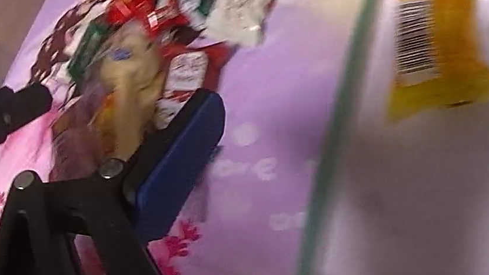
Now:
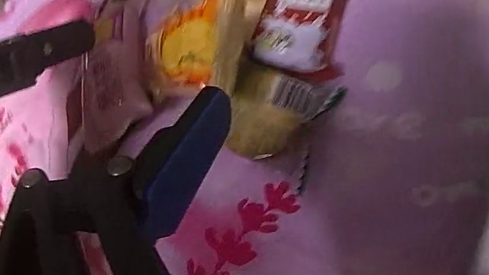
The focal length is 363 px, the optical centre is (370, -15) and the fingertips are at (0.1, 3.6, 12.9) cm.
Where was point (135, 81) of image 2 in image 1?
[86, 155]
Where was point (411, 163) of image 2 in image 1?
[269, 197]
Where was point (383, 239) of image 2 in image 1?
[255, 257]
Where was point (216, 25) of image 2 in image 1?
[116, 113]
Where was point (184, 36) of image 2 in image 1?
[104, 120]
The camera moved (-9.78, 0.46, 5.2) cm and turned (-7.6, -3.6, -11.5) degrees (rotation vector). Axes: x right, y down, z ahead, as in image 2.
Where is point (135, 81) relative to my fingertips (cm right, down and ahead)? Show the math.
Match in image 1: (86, 155)
Lens distortion: too large to triangulate
Estimated depth ≈ 18.6 cm
Right of the camera ≈ -14.7 cm
Down from the camera ≈ 6.0 cm
Offset = (right, down, depth) - fingertips = (-14.7, 6.0, 18.6) - (0.1, 3.6, 12.9) = (-14.8, 2.4, 5.7) cm
Between the fingers? no
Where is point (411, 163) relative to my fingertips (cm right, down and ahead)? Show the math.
Match in image 1: (269, 197)
Lens distortion: too large to triangulate
Estimated depth ≈ 17.1 cm
Right of the camera ≈ 2.1 cm
Down from the camera ≈ 9.2 cm
Offset = (right, down, depth) - fingertips = (2.1, 9.2, 17.1) - (0.1, 3.6, 12.9) = (2.0, 5.6, 4.2) cm
Between the fingers? no
